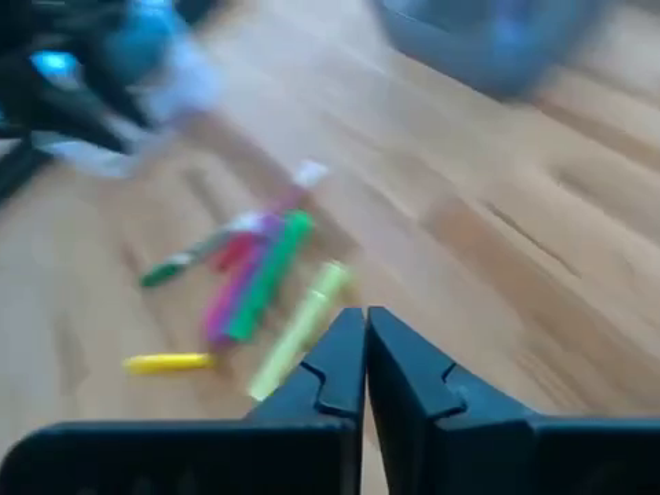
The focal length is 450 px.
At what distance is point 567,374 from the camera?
0.274 metres

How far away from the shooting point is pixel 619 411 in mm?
256

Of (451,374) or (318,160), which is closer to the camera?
(451,374)

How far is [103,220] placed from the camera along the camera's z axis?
514 mm

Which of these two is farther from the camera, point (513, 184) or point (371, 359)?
point (513, 184)

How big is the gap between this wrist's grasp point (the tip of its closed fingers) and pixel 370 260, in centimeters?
25.2

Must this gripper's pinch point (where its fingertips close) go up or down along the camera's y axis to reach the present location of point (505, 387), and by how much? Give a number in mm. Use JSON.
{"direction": "down", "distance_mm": 69}

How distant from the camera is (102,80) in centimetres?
29.1

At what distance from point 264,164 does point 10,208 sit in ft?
1.320

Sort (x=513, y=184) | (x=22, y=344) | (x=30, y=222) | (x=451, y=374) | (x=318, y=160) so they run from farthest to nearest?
(x=30, y=222), (x=22, y=344), (x=318, y=160), (x=513, y=184), (x=451, y=374)

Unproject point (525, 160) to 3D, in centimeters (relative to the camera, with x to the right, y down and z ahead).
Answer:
(15.1, -6.7, 34.7)

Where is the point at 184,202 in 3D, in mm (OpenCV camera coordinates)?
(-154, -47, 474)

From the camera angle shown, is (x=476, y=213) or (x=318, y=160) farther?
(x=318, y=160)

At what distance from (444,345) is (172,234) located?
0.970 ft

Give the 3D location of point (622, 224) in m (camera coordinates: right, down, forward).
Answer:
(0.195, -0.015, 0.300)

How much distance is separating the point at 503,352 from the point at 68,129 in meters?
0.310

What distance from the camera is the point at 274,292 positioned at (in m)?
0.380

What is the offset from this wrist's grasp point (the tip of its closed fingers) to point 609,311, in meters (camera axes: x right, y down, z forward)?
(0.166, 0.021, 0.171)

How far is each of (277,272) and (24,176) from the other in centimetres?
46.7

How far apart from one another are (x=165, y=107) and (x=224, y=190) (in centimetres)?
13.5

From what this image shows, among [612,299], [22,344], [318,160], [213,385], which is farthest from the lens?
[22,344]

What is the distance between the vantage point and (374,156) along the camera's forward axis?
15.96 inches

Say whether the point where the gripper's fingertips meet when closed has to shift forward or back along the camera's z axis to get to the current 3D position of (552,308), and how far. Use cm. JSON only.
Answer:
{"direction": "forward", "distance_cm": 18.4}

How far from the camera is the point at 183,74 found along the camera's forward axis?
0.491 metres

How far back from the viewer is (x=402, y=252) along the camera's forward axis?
0.353 metres

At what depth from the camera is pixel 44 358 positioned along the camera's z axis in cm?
45.2

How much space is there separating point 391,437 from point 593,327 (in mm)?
252
